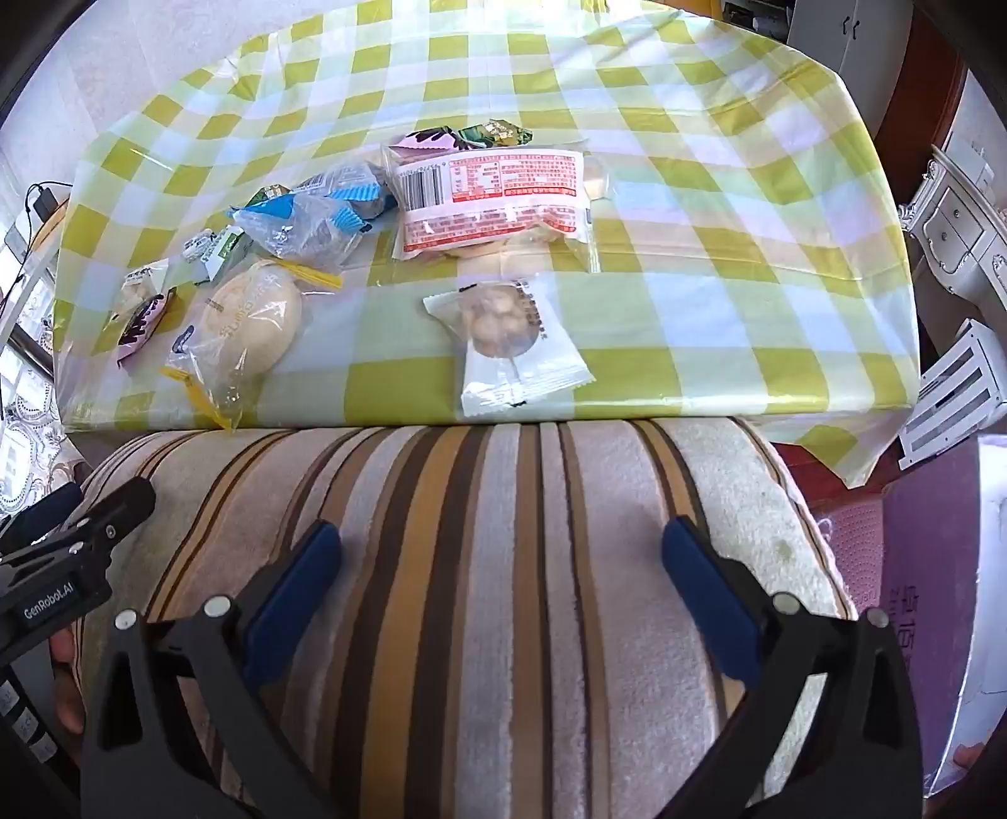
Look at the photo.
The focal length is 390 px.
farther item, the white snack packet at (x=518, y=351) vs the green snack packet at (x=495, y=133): the green snack packet
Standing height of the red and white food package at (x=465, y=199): 0.065 m
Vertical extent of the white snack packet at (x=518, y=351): 0.021 m
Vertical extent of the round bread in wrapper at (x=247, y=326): 0.042 m
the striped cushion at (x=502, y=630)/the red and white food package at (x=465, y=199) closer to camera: the striped cushion
